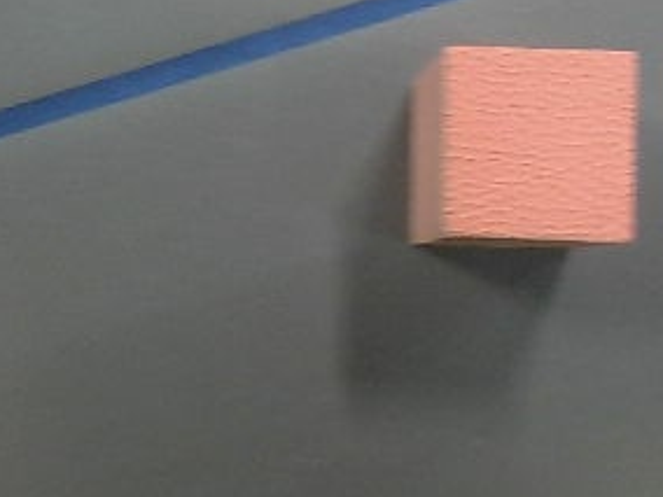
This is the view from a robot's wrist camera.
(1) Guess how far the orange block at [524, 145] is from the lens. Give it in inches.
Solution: Approximately 13.1 inches.
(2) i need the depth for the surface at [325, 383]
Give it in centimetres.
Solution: Approximately 39.0 centimetres.
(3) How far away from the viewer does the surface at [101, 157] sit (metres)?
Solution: Approximately 0.384 metres.
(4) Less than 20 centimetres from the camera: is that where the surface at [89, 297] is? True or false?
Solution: False.
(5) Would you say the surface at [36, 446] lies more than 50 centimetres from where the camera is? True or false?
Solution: False.
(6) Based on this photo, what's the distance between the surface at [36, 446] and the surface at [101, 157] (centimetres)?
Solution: Approximately 10.4 centimetres.
